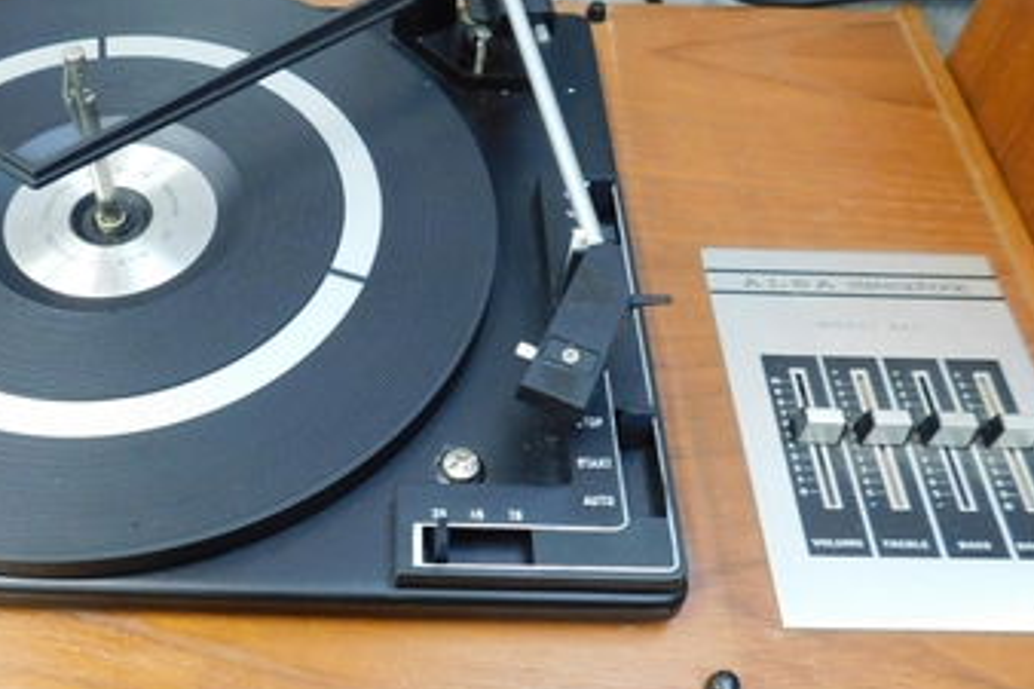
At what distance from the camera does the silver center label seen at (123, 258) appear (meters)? Around 0.541 meters.
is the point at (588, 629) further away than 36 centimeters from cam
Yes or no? Yes
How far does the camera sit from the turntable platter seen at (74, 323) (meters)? Estimated at 0.503 meters.
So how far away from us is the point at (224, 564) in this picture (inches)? 18.7 inches.
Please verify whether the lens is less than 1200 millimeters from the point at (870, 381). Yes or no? Yes
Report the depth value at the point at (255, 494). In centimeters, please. Close to 47.0 centimeters.
